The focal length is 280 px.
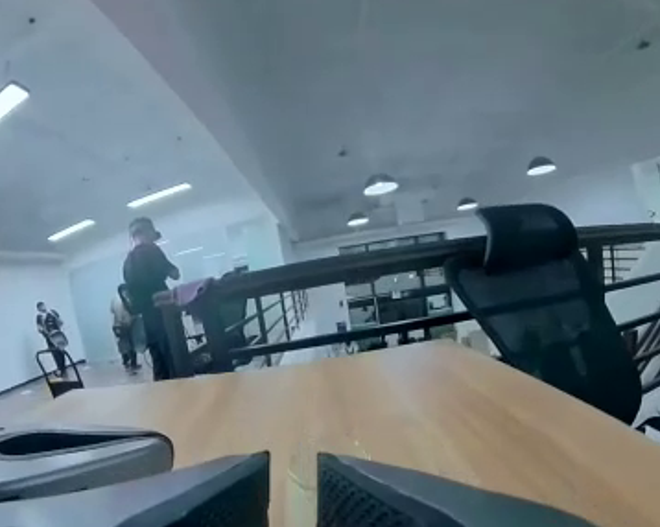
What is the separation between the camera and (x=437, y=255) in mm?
818

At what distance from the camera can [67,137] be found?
8.693 ft

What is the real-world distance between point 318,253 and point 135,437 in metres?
6.947

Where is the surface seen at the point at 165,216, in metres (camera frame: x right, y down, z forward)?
(-3.358, -1.090, 5.218)

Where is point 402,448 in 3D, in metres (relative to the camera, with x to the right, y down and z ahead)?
(0.093, 0.214, 0.281)

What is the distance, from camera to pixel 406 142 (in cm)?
479.9

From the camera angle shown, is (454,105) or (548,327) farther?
(454,105)

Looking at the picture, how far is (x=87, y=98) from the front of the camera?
235.1 cm

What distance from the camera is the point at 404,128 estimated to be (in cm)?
442.0

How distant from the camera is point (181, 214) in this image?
17.230ft

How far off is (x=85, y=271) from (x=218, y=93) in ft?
18.943

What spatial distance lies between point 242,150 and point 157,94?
69.15 inches

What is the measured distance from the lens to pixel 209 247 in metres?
5.347

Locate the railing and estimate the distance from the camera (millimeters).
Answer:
(338,268), 810 millimeters

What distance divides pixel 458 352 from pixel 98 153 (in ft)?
15.994

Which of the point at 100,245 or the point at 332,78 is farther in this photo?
the point at 100,245

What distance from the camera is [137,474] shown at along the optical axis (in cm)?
8.2

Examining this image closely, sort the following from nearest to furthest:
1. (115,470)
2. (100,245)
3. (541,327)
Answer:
(115,470)
(541,327)
(100,245)
